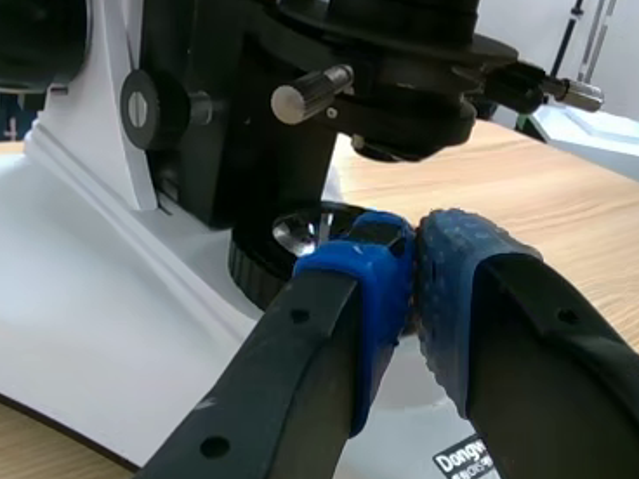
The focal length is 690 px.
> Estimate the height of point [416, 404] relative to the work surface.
61 mm.
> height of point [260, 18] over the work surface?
139 mm.
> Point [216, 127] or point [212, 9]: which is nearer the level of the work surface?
Point [216, 127].
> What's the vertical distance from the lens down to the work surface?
161 mm.
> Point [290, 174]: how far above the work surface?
92 mm.
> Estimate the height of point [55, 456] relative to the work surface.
0 mm.
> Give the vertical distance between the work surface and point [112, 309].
55 mm.
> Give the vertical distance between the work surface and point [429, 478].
54 mm.
